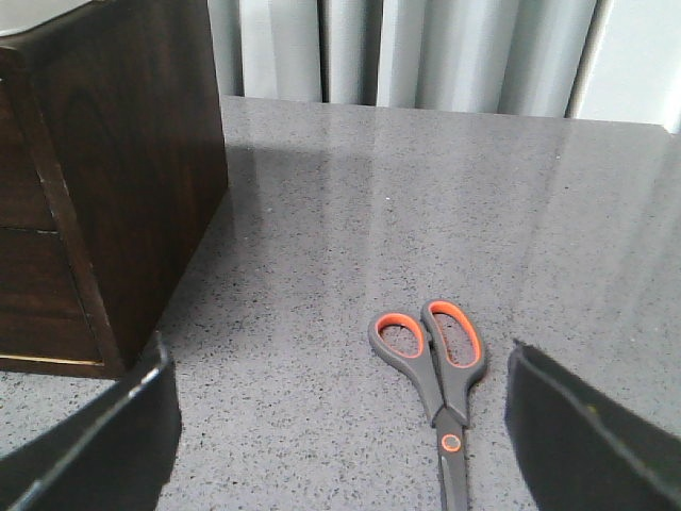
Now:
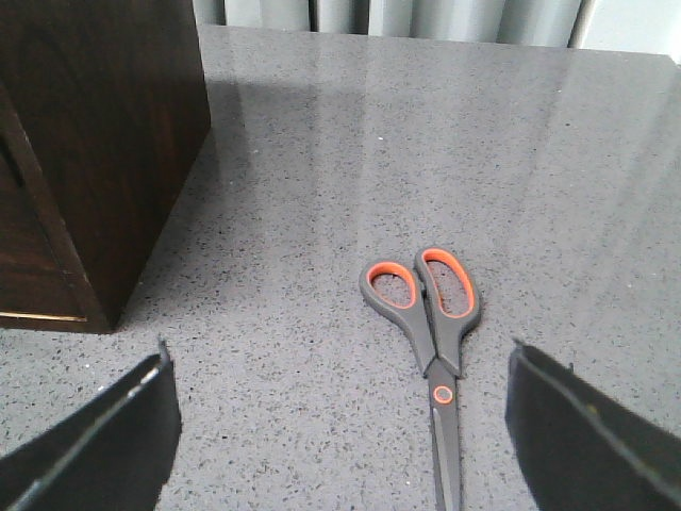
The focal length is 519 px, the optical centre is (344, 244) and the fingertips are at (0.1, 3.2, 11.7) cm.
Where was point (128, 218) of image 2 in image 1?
[149, 268]
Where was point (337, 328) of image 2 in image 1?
[346, 377]
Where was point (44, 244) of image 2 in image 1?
[70, 287]
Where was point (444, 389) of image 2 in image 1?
[452, 437]
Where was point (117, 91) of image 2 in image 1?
[147, 150]
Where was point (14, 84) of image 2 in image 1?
[59, 139]
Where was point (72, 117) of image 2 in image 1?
[106, 171]
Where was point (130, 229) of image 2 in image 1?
[150, 278]
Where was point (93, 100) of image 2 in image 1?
[125, 157]
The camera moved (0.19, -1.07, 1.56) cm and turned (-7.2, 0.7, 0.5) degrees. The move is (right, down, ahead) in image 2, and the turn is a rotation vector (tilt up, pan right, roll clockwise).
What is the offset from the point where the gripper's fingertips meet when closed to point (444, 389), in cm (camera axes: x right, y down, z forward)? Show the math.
Same point in image 1: (452, 437)
Lens distortion: small
With the camera's turn undone = (452, 437) rotated by (7.2, -0.7, -0.5) degrees = (443, 364)
Disparity in y = 364 - 389 = -25 px
Pixels from centre = 364 - 244 = 120 px
Depth = (focal length * move down - pixels from centre * move ahead) / disparity = (519 * (-1.07) - 120 * 1.56) / (-25) = (-555.33 - 187.2) / (-25) = -742.53 / (-25) = 29.7 cm
Right of the camera = (x - centre x) * depth / focal length = (444 - 344) * 29.7 / 519 = 5.7 cm
Down from the camera = (y - centre y) * depth / focal length = (389 - 244) * 29.7 / 519 = 8.3 cm
From the fingertips = (right, down, depth) - fingertips = (5.7, 8.3, 29.7) - (0.1, 3.2, 11.7) = (5.6, 5.1, 18.0) cm
Between the fingers? no
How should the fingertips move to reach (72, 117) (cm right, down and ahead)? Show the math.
Same point in image 1: (106, 171)
Lens distortion: small
With the camera's turn undone = (106, 171) rotated by (7.2, -0.7, -0.5) degrees = (91, 104)
Disparity in x = 91 - 72 = 19 px
Pixels from centre = 91 - 344 = -253 px
Depth = (focal length * move right - pixels from centre * move ahead) / disparity = (519 * 0.19 - (-253) * 1.56) / 19 = (98.61 - (-394.68)) / 19 = 493.29 / 19 = 26.0 cm
Right of the camera: about -13.4 cm
Down from the camera: about -6.3 cm
From the fingertips = (right, down, depth) - fingertips = (-13.4, -6.3, 26.0) - (0.1, 3.2, 11.7) = (-13.5, -9.5, 14.3) cm
Between the fingers? no
